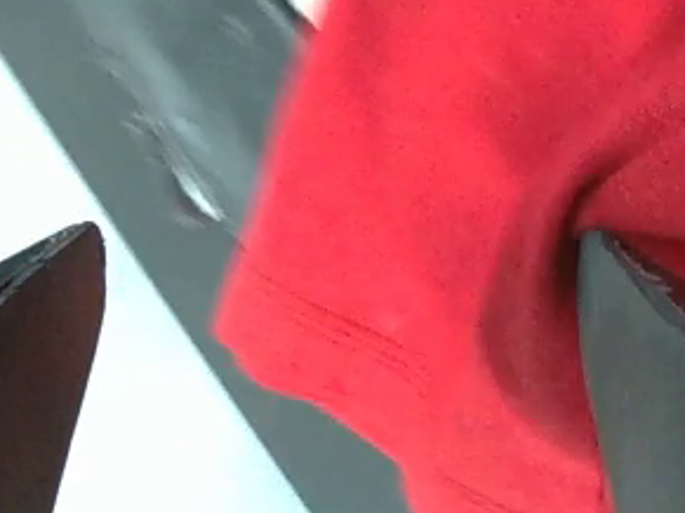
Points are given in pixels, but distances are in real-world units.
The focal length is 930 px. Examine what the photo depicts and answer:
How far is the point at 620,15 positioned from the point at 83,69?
18.4cm

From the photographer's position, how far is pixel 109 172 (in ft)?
0.977

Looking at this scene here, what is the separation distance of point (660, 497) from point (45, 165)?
0.896ft

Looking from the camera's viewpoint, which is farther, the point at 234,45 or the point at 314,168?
the point at 234,45

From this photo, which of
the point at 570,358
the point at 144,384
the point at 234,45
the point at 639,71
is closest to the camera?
the point at 639,71

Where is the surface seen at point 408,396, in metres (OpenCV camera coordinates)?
(0.016, 0.033, 0.229)

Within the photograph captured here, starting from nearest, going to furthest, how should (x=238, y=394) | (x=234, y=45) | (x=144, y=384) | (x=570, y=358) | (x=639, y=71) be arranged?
(x=639, y=71), (x=570, y=358), (x=234, y=45), (x=238, y=394), (x=144, y=384)

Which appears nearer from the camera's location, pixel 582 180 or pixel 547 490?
pixel 582 180

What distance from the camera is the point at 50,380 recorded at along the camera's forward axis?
0.128 m

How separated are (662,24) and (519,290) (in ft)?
0.183

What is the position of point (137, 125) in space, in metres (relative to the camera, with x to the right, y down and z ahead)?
(-0.061, -0.039, 0.276)

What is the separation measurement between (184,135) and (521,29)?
0.413 feet

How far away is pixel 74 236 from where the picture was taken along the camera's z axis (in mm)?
138

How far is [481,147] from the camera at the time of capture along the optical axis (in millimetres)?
182

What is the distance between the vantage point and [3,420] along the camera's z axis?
112mm

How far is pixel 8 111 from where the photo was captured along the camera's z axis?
0.336 m

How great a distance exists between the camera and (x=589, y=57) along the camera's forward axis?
0.520ft

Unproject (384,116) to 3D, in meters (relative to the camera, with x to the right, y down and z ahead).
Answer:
(0.009, -0.030, 0.197)

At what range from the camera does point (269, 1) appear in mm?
224

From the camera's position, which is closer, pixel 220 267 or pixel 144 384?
pixel 220 267

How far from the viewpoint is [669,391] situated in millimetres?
101

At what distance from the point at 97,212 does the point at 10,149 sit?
2.17 inches

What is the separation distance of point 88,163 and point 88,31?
0.048 metres
